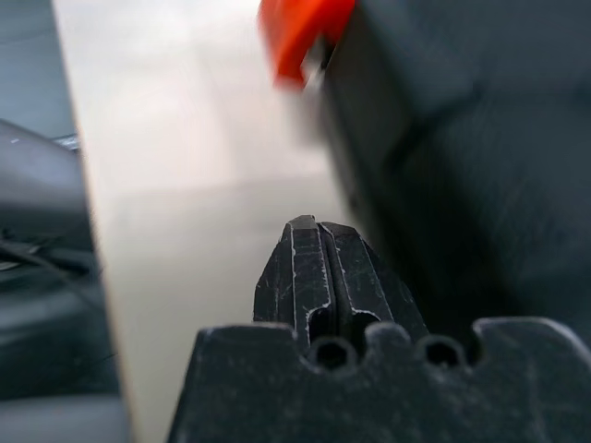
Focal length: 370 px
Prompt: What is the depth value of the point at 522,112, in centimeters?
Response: 8.2 centimeters.

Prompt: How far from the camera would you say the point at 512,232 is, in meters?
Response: 0.073 meters.

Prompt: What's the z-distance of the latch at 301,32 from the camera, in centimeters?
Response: 10.0 centimeters.

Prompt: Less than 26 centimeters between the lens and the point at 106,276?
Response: Yes.

